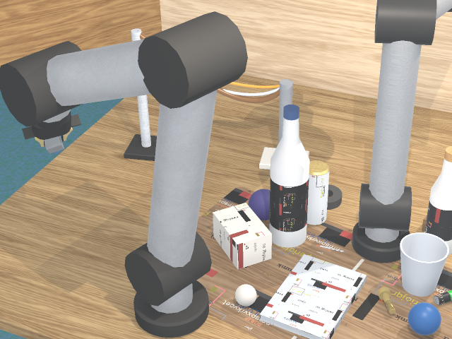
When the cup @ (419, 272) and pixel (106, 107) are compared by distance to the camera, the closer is the cup @ (419, 272).
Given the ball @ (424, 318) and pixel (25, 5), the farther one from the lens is pixel (25, 5).
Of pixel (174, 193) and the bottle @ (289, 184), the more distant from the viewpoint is the bottle @ (289, 184).
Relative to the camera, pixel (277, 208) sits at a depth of 1.54 metres.
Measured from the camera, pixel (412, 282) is 1.44 metres away.
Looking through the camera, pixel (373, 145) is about 1.46 metres away.
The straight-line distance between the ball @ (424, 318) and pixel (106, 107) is 2.56 metres.
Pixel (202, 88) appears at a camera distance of 1.05 metres.
